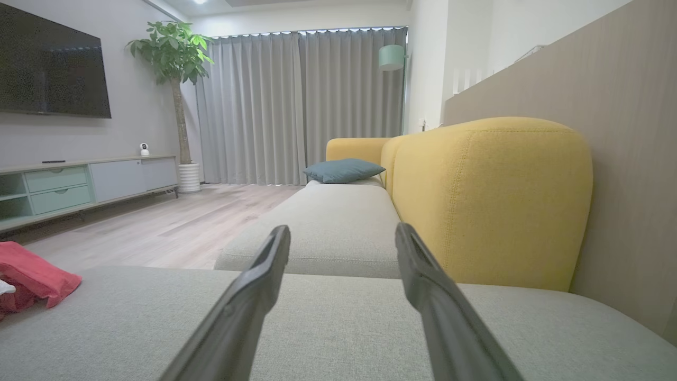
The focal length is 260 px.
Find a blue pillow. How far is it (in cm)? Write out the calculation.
Pixel: (344, 171)
Opposite edges: (308, 176), (380, 166)
Size in the image = √((380 − 308)² + (176 − 166)²) = 73 px
Real size ≈ 52.7 cm
Distance from the camera = focal length × real size ÷ size in the image = 260 × 52.7 ÷ 73 = 187.7 cm
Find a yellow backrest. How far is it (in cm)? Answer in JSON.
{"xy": [492, 175], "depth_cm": 52.4}
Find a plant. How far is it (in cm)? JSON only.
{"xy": [175, 48], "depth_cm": 284.1}
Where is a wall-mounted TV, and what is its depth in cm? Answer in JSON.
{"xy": [53, 77], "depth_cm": 190.4}
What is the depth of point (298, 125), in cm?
375.0
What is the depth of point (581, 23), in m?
0.89
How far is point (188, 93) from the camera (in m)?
3.63
